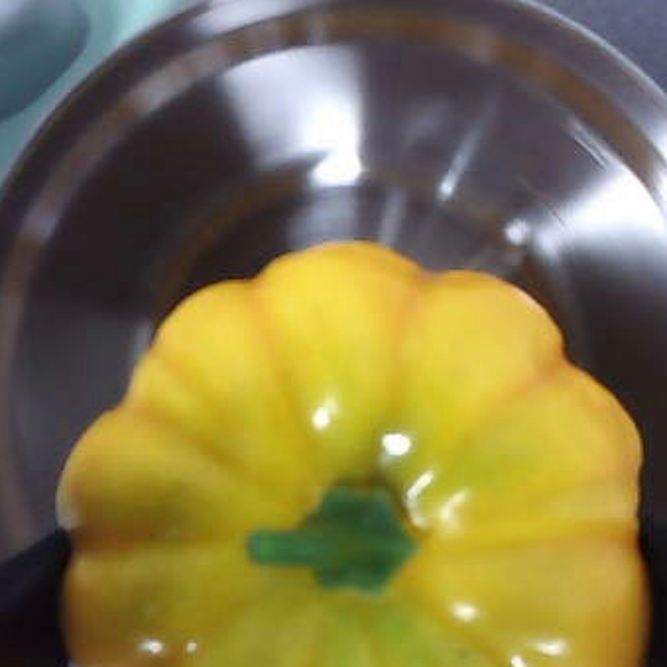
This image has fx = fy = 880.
Operator: Suppose a radar at the camera lens pinged once. Would the echo off the small steamer at <359, 227> arrive after the echo off the yellow-orange pumpkin at <357, 524>?
Robot: yes
Operator: Reading the image from its top edge downward, does the small steamer at <359, 227> come before the yellow-orange pumpkin at <357, 524>?
Robot: yes
Operator: Is `depth(the small steamer at <359, 227>) - depth(the yellow-orange pumpkin at <357, 524>)` negative or positive?
Robot: positive
